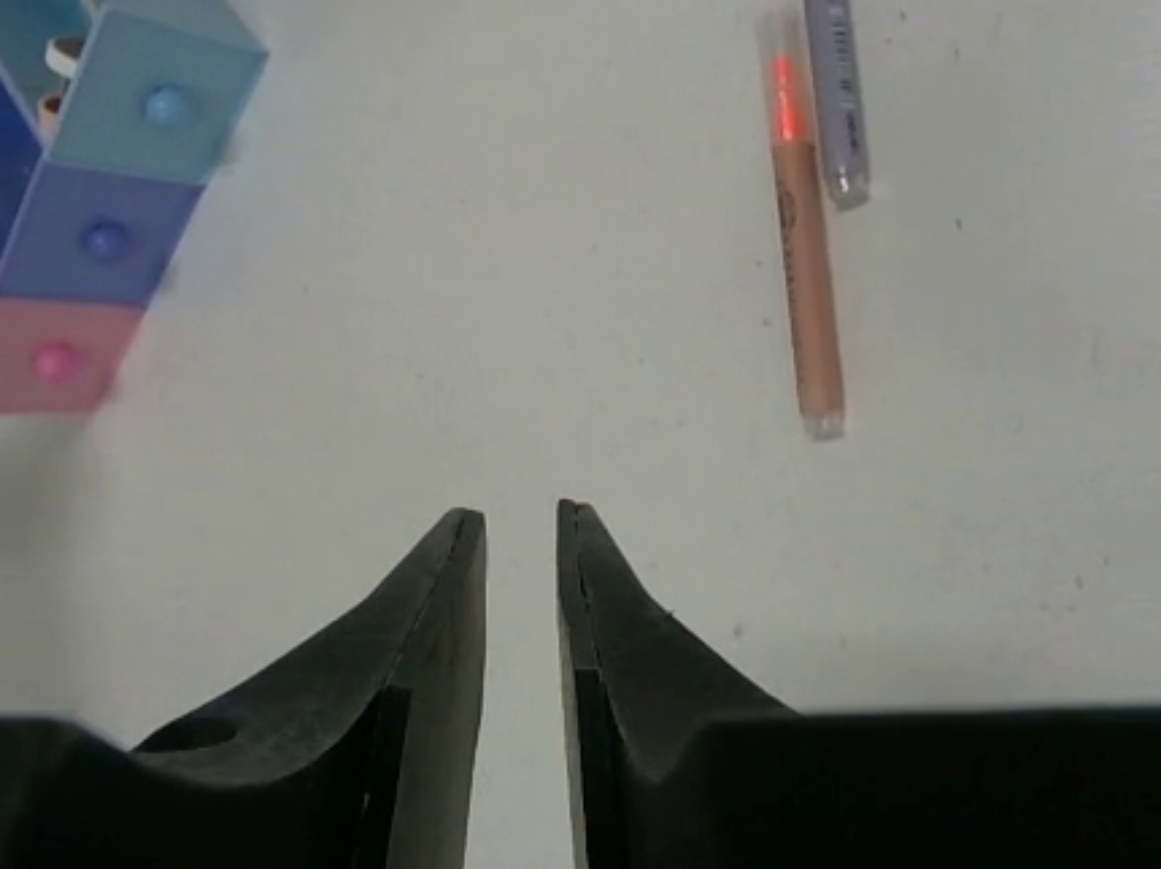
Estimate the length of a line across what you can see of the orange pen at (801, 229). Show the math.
Real size: about 12.0 cm
Endpoints: (778, 15), (825, 438)
Size in pixels = sqrt((825 - 778)^2 + (438 - 15)^2) = 426 px
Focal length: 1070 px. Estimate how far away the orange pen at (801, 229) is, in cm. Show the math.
Depth = focal length * real size / size in pixels = 1070 * 12.0 / 426 = 30.1 cm
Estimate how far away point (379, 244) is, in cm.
41.6
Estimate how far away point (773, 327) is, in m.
0.304
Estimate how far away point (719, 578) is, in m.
0.314
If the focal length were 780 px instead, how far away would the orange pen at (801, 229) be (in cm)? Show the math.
Depth = focal length * real size / size in pixels = 780 * 12.0 / 426 = 22.0 cm
